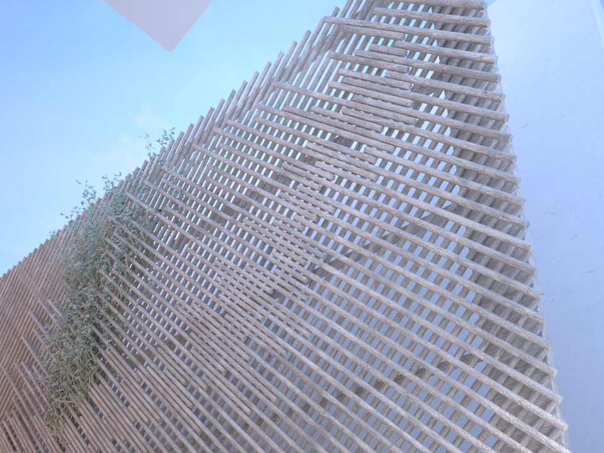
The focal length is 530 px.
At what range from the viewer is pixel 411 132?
307 cm

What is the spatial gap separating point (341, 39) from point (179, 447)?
2.71 m

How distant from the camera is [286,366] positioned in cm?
286

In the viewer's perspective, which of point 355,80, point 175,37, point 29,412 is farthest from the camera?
point 29,412

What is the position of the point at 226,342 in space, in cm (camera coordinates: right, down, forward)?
(-46, 67, 325)

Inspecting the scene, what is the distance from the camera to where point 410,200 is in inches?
112

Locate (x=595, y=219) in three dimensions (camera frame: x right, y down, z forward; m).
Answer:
(1.68, -0.04, 3.26)

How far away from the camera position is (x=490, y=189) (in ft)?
8.51

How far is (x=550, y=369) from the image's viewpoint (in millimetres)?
2006

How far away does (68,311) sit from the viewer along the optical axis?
4759 mm

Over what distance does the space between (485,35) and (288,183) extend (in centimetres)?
126

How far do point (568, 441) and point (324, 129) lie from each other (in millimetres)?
2238

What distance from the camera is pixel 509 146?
2728mm

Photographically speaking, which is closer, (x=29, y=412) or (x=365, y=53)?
(x=365, y=53)

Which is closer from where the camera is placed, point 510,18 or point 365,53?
point 365,53

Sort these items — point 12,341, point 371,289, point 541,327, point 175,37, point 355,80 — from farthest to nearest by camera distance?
point 12,341, point 175,37, point 355,80, point 371,289, point 541,327

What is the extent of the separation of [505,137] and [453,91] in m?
0.45

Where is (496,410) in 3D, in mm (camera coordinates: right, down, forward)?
(795, 698, 2043)

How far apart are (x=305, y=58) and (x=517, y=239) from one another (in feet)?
7.10

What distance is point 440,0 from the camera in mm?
3350

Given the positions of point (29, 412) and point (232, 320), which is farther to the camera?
point (29, 412)

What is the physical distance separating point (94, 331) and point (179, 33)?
2.12m

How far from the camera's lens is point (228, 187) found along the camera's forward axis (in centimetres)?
390
